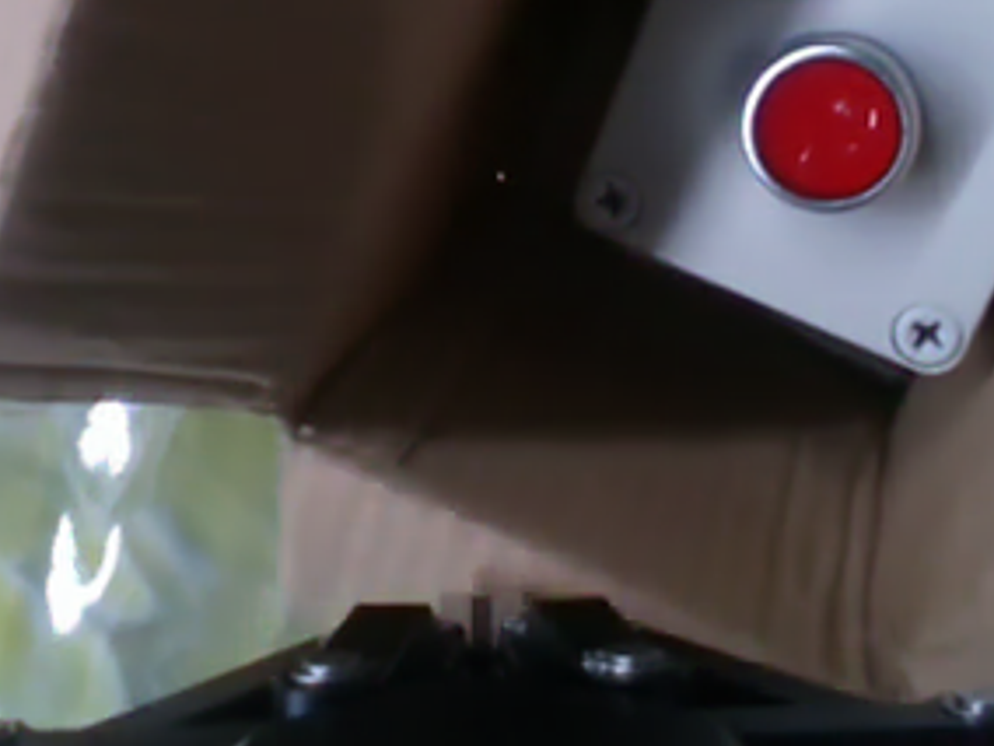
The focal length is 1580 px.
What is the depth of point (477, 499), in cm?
24.3
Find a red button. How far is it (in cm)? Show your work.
Location: (831, 117)
Endpoints: (750, 129), (904, 129)
Span in the image = 904 − 750 = 154 px
Physical span ≈ 2.4 cm
Distance = focal length × physical span ÷ span in the image = 1580 × 2.4 ÷ 154 = 24.6 cm
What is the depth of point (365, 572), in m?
0.245
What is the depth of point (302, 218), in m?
0.226
